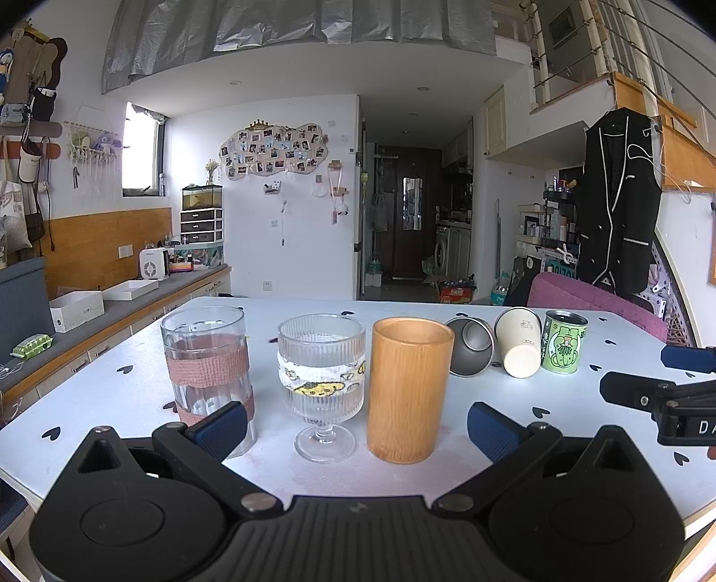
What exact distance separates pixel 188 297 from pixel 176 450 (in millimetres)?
2234

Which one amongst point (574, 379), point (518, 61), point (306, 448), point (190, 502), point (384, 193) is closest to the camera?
point (190, 502)

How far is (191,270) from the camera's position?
7.655 ft

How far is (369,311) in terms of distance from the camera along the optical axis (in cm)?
72.2

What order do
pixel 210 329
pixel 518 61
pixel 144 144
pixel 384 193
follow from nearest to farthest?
1. pixel 210 329
2. pixel 518 61
3. pixel 144 144
4. pixel 384 193

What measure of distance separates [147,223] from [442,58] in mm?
2431

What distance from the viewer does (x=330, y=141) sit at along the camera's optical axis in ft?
7.687

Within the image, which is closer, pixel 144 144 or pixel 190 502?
pixel 190 502

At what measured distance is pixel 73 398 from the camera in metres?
0.326

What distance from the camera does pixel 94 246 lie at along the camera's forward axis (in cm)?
164.3

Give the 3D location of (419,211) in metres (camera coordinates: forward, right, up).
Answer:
(4.446, 0.876, 1.608)

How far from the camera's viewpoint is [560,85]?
1.170 m

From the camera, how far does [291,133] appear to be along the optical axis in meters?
2.324

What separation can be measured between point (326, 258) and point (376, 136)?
81.02 inches

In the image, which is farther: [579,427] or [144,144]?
[144,144]

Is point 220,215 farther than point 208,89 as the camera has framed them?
Yes

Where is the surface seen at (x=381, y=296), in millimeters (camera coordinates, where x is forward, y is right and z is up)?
(3814, 274, 350)

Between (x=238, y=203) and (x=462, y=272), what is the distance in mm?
2234

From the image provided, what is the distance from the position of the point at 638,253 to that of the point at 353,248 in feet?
6.964

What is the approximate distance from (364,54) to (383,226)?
9.254ft

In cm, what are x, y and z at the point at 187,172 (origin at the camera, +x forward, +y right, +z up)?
(241.9, -147.8, 134.3)

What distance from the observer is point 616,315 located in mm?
741

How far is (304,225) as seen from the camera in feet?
8.428
